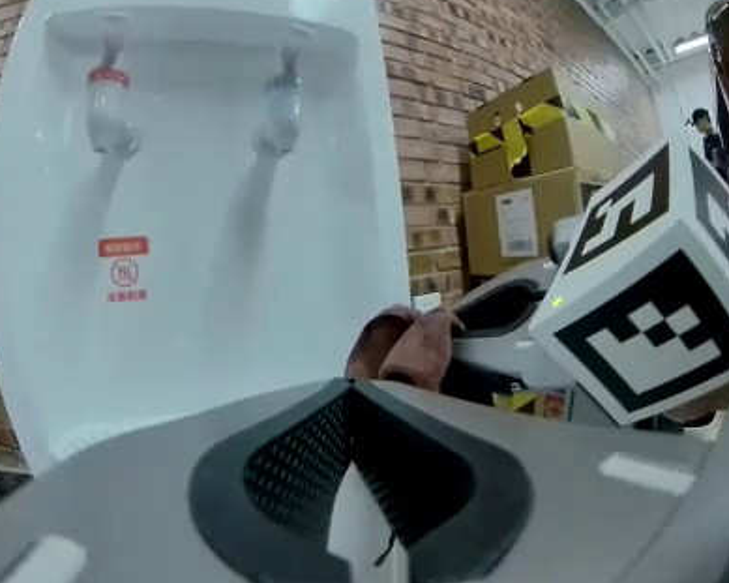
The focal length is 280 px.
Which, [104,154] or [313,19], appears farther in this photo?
[313,19]

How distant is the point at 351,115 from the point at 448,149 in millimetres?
659

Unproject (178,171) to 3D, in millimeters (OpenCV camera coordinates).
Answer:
(-128, -79, 159)

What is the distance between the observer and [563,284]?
94 mm

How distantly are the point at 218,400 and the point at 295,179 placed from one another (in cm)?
17.4

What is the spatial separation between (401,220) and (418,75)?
0.739 meters

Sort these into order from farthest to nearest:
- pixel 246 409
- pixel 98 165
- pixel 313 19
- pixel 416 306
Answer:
pixel 416 306
pixel 313 19
pixel 98 165
pixel 246 409

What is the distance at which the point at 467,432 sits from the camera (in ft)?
0.248

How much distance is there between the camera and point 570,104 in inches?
18.04

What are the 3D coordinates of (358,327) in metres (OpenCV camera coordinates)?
(-0.004, 0.029, 0.229)

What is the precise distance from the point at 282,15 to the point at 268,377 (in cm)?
27.2

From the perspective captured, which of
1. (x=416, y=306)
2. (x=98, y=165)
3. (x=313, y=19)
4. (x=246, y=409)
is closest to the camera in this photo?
(x=246, y=409)

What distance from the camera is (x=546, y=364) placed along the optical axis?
0.419 ft

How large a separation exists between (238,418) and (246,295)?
12.6 centimetres

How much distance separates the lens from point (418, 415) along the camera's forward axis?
0.086 meters

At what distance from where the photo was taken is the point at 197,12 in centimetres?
11.6

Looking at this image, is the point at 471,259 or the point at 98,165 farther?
the point at 471,259

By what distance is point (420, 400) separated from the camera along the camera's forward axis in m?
0.097

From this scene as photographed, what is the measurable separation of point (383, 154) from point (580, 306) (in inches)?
6.75

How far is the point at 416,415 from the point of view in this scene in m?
0.086

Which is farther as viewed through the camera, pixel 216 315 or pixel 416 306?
pixel 416 306

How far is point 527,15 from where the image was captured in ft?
3.024

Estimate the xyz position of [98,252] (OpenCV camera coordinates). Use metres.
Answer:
(-0.173, -0.019, 0.140)
